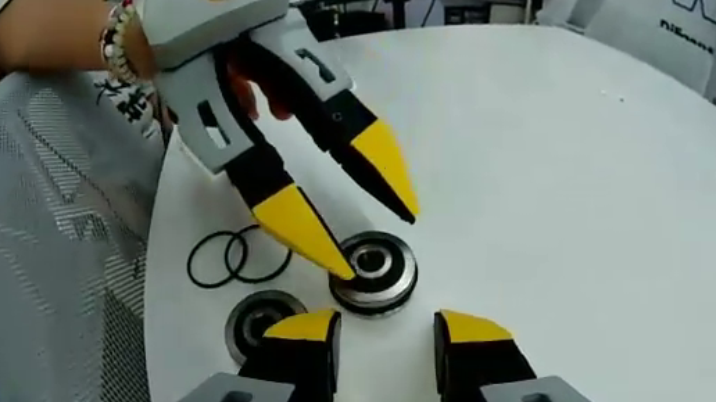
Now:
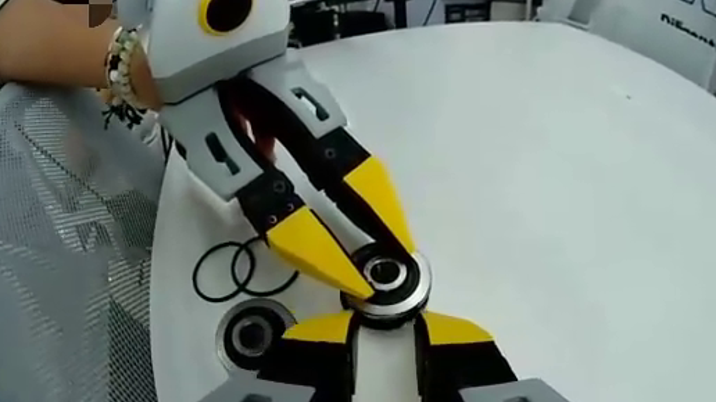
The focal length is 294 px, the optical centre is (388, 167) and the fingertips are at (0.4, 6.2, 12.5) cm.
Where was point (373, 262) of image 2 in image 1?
[361, 251]
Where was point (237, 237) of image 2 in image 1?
[232, 227]
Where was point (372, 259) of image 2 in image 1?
[360, 248]
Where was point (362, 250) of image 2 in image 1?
[350, 238]
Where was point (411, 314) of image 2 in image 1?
[396, 304]
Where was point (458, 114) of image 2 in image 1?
[452, 112]
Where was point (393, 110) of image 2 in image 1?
[388, 107]
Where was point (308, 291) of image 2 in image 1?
[298, 279]
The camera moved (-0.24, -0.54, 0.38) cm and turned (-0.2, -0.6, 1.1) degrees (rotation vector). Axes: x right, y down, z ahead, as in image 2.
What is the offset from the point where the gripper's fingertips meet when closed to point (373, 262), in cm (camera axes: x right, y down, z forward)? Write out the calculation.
Match in image 1: (361, 251)
Lens distortion: too large to triangulate
Depth ≈ 13.2 cm
Right of the camera = (x - centre x) · depth / focal length = (373 - 388) · 13.2 / 294 = -0.7 cm
Down from the camera = (y - centre y) · depth / focal length = (262 - 167) · 13.2 / 294 = 4.3 cm
From the fingertips = (right, down, depth) - fingertips = (-0.7, 4.3, 13.2) - (0.4, 6.2, 12.5) = (-1.1, -1.9, 0.7) cm
Between the fingers? maybe
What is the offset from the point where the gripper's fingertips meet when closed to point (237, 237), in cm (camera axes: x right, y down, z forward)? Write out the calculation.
Match in image 1: (232, 227)
Lens distortion: too large to triangulate
Depth ≈ 17.0 cm
Right of the camera ≈ -9.8 cm
Down from the camera ≈ 4.6 cm
From the fingertips = (right, down, depth) - fingertips = (-9.8, 4.6, 17.0) - (0.4, 6.2, 12.5) = (-10.2, -1.6, 4.5) cm
Between the fingers? no
